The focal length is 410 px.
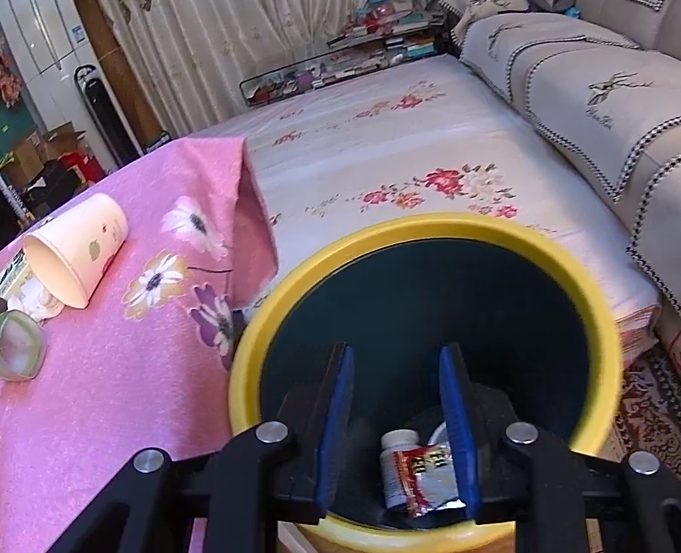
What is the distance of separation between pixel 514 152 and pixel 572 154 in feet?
0.802

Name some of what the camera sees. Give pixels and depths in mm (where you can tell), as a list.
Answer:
- small white bottle (391, 478): 364 mm
- tipped paper cup (74, 247): 274 mm
- red-and-silver sachet (427, 476): 344 mm
- clear jar (6, 343)

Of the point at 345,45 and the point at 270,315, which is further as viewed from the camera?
the point at 345,45

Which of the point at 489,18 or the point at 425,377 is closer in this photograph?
the point at 425,377

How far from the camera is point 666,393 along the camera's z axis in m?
0.671

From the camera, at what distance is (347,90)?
2035 millimetres

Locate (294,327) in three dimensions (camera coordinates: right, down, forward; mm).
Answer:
(-34, 38, 298)

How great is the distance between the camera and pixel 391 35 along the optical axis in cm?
207.9

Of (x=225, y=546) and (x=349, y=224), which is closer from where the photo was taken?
(x=225, y=546)

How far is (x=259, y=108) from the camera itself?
231.7 cm

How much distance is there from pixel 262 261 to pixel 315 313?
0.344 metres

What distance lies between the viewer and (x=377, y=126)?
1.579 m

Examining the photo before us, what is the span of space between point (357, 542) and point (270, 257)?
0.521 m

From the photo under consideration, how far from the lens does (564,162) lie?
104.2cm

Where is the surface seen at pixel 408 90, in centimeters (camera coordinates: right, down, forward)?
(31.0, -89.3, 178.4)

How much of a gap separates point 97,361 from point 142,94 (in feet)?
9.594

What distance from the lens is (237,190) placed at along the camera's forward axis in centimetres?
43.5

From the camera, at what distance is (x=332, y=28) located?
7.850 feet
